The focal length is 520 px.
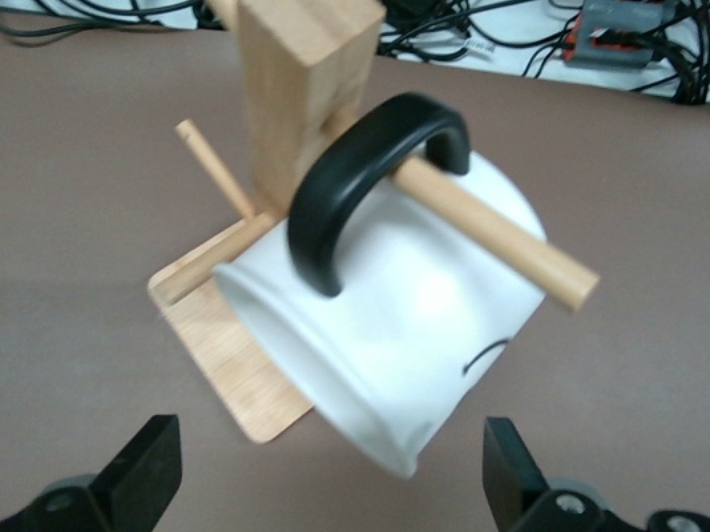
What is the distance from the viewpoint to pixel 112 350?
1.341ft

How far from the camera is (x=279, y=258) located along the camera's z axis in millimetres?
151

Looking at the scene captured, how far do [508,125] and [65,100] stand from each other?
1.389 feet

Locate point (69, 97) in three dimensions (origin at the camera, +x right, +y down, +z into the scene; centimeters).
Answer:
(-25.8, -15.2, 46.2)

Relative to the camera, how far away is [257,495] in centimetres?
39.5

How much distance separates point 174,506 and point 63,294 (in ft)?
0.612

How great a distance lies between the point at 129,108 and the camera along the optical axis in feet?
1.534

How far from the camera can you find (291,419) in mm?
405

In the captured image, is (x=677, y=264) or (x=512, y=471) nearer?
(x=512, y=471)

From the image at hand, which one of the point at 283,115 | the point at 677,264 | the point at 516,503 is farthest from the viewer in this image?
the point at 677,264

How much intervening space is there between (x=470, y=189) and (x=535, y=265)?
0.178ft

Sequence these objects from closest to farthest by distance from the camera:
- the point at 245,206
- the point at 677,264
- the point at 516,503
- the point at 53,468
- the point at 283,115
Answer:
the point at 516,503 → the point at 283,115 → the point at 245,206 → the point at 53,468 → the point at 677,264

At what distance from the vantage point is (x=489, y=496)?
0.477 feet

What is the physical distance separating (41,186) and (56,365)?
0.152m

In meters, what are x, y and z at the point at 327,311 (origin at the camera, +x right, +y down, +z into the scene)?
(-0.007, 0.013, 0.143)

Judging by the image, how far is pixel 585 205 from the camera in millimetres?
509

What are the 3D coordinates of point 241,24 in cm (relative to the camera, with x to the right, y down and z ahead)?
(-2.7, -5.7, 11.9)

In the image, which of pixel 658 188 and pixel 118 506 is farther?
pixel 658 188

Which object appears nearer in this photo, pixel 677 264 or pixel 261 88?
pixel 261 88

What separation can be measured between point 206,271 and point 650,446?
1.404 ft

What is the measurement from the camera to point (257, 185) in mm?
209

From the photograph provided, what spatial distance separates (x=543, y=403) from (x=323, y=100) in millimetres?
395

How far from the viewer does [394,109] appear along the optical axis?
0.422 feet
